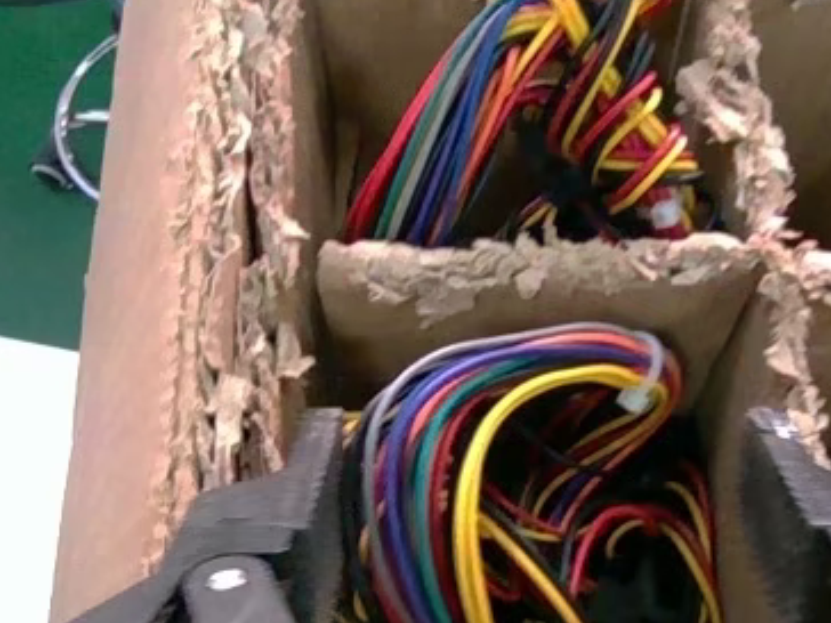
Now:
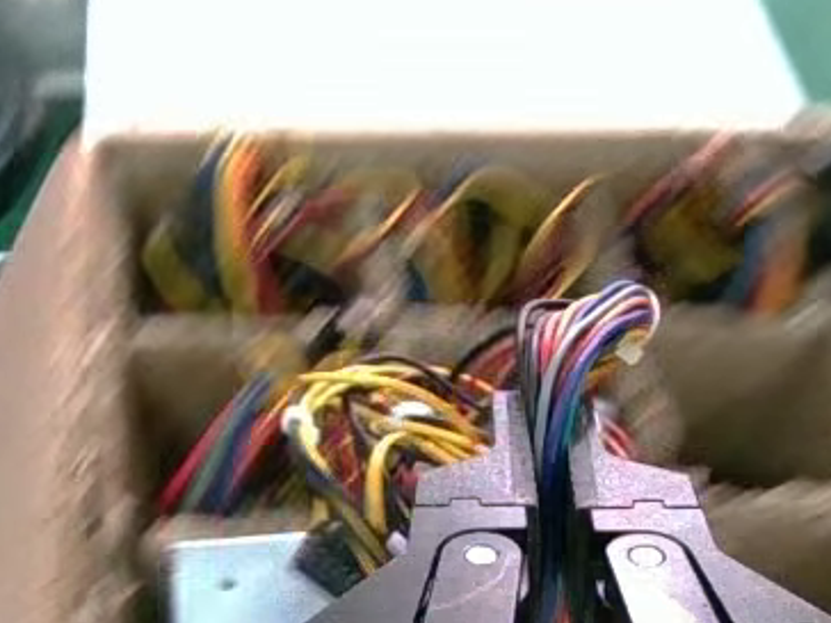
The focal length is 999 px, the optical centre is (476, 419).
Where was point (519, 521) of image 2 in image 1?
moved
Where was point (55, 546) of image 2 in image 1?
[194, 270]
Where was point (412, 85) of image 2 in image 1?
out of view
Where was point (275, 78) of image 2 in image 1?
out of view
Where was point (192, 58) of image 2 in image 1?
out of view
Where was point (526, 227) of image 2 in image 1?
out of view
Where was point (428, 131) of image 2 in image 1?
out of view
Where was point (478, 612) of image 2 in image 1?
on the gripper
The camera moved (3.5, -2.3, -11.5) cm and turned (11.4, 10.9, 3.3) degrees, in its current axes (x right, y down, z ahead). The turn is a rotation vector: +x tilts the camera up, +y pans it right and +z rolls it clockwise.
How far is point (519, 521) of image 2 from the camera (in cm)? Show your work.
Same point in image 1: it moved, so can't triangulate
Estimated depth: about 12.7 cm
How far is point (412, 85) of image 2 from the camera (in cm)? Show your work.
Same point in image 1: out of view, so can't triangulate
Estimated depth: about 62.3 cm
